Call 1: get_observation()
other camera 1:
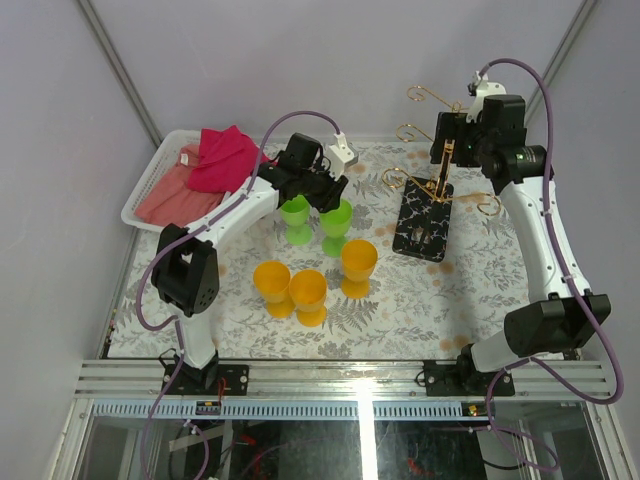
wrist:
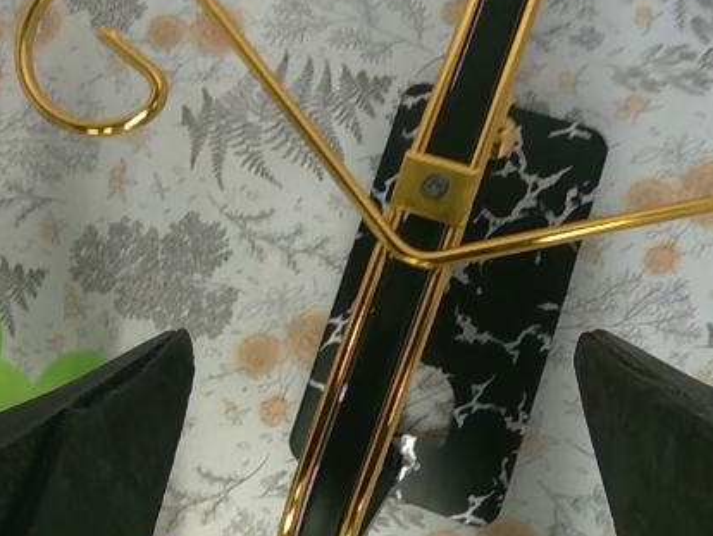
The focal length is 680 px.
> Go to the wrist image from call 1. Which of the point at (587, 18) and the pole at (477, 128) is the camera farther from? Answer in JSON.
{"result": "point at (587, 18)"}
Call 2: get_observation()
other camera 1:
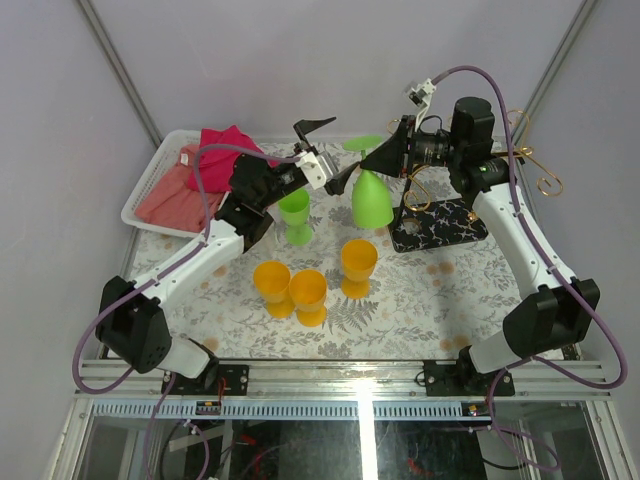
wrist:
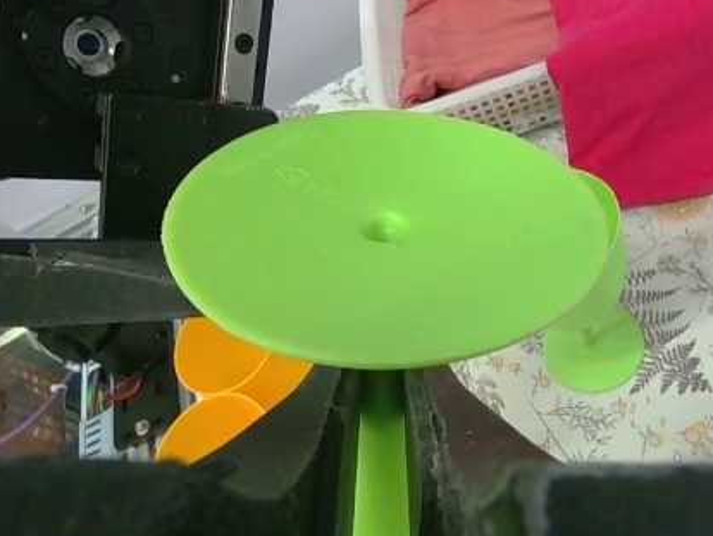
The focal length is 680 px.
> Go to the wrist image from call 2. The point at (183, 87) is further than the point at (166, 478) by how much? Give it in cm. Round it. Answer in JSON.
{"result_cm": 16}
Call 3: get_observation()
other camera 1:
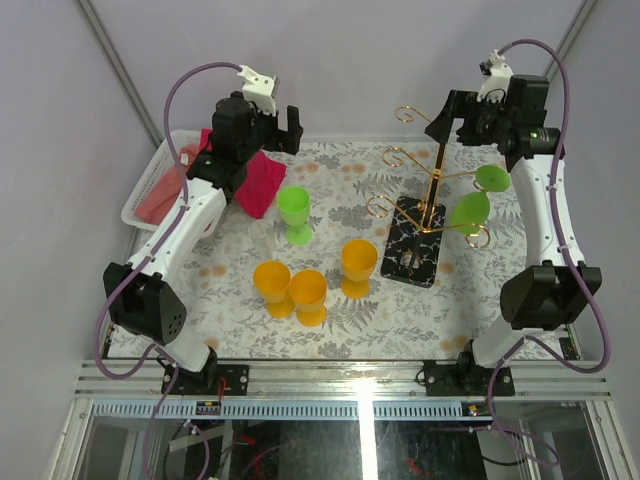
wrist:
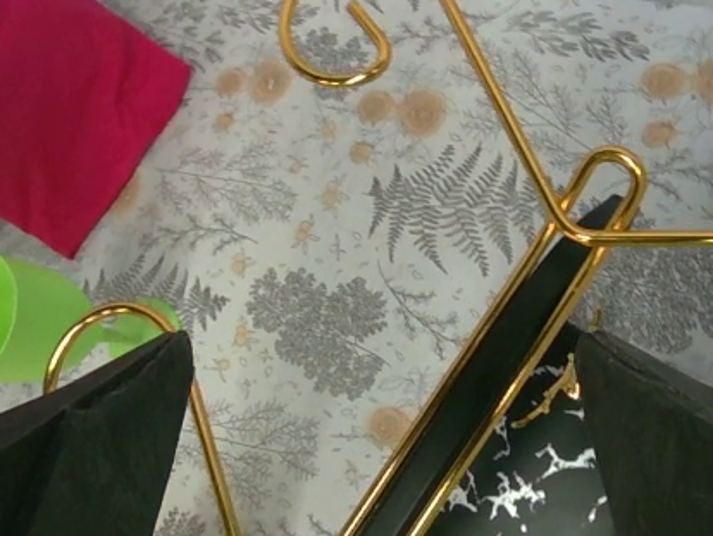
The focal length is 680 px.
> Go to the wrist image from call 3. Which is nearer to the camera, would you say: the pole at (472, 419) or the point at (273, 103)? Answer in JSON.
{"result": "pole at (472, 419)"}
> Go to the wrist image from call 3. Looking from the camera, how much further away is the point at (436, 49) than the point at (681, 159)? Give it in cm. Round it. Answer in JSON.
{"result_cm": 9}
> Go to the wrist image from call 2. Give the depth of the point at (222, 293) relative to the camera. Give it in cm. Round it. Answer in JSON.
{"result_cm": 10}
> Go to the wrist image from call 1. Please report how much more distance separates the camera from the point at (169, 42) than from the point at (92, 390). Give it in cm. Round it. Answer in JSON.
{"result_cm": 40}
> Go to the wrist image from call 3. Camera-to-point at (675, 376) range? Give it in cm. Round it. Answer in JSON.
{"result_cm": 11}
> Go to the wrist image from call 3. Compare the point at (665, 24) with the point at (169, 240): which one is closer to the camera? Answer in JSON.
{"result": "point at (665, 24)"}
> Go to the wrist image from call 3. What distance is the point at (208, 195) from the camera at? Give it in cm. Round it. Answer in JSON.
{"result_cm": 59}
